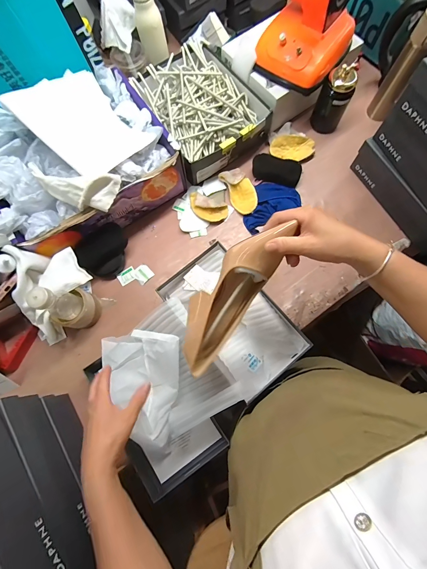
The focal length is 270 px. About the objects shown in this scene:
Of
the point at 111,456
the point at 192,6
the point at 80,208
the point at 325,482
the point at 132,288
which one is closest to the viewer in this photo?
the point at 325,482

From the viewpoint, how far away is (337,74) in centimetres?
63.7

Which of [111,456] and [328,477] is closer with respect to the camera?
[328,477]

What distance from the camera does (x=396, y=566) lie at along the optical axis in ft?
0.545

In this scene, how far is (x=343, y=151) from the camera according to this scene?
0.752 metres

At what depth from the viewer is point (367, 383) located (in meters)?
0.350

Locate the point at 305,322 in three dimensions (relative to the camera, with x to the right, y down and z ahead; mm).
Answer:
(215, 90, 637)

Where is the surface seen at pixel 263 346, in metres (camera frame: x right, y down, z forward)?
(0.110, 0.138, 0.604)

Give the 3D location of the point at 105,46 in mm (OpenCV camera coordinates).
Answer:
(-281, -619, 711)

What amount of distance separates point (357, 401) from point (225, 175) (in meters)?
0.593

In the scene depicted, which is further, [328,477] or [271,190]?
[271,190]

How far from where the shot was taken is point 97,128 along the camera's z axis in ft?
2.004

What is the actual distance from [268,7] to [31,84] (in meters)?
0.688

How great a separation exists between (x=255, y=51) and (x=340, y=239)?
0.598 m

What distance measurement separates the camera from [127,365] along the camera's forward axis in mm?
593

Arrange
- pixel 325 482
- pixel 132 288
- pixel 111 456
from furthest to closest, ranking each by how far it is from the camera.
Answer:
pixel 132 288 > pixel 111 456 > pixel 325 482

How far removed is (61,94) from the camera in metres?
0.592

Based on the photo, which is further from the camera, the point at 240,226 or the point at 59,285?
the point at 240,226

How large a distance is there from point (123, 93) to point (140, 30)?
20.3 centimetres

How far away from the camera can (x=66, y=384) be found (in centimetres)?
62.8

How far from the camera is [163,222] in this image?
71.9cm

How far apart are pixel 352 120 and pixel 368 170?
0.193 meters

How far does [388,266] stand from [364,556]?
0.906 ft
